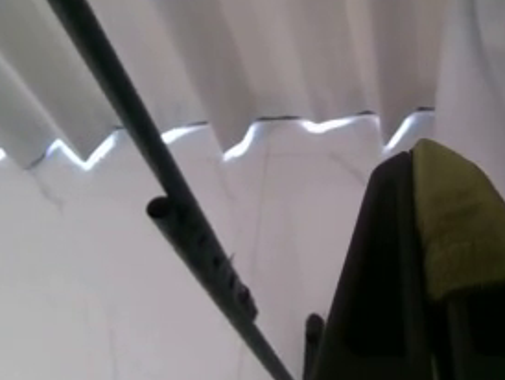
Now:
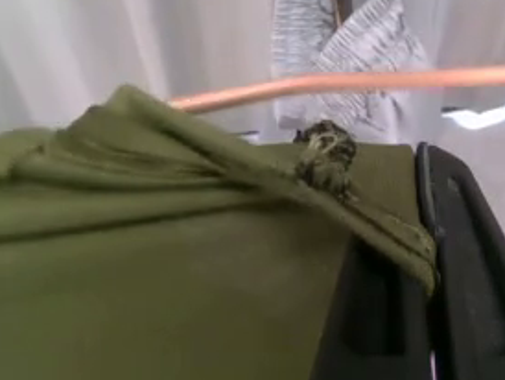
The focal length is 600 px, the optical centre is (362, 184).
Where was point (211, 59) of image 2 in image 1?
[417, 30]
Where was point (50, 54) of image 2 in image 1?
[267, 22]
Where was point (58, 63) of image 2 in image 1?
[273, 31]
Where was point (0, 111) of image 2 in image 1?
[220, 74]
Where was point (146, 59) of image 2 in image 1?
[354, 29]
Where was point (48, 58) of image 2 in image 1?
[265, 25]
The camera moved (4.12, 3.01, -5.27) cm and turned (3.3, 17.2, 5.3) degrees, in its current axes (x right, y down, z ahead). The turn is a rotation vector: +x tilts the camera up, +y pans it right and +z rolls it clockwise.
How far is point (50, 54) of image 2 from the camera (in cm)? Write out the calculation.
In image 1: (267, 22)
Lens distortion: small
Without the rotation = (267, 22) rotated by (-3.3, -17.2, -5.3) degrees = (55, 63)
Parallax in y = 63 - 54 = 9 px, too small to triangulate
Depth ~ 122.2 cm
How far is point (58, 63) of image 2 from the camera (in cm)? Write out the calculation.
In image 1: (273, 31)
Lens distortion: small
Without the rotation = (273, 31) rotated by (-3.3, -17.2, -5.3) degrees = (63, 73)
Parallax in y = 73 - 63 = 10 px
Pixels from centre = 73 - 184 = -111 px
Depth = (focal length * move down - pixels from centre * move ahead) / parallax = (600 * 3.01 - (-111) * (-5.27)) / 10 = (1806 - 584.97) / 10 = 1221.03 / 10 = 122.1 cm
